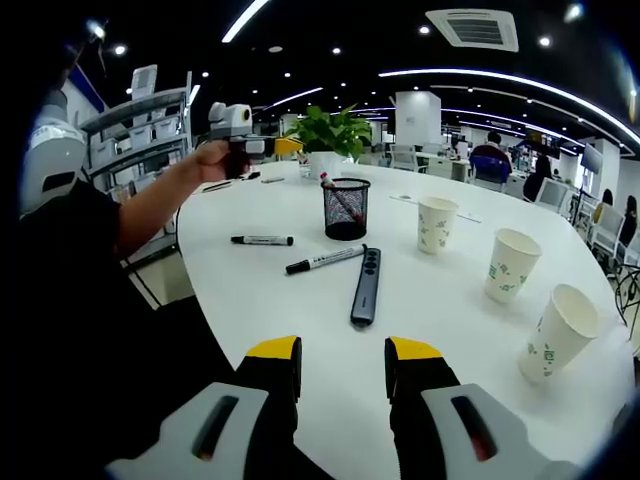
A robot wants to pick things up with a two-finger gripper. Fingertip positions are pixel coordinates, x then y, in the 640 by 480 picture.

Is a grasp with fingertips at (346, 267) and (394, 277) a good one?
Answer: Yes

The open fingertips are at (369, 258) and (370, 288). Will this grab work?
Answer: No

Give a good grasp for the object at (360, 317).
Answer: [[352, 275], [387, 275]]

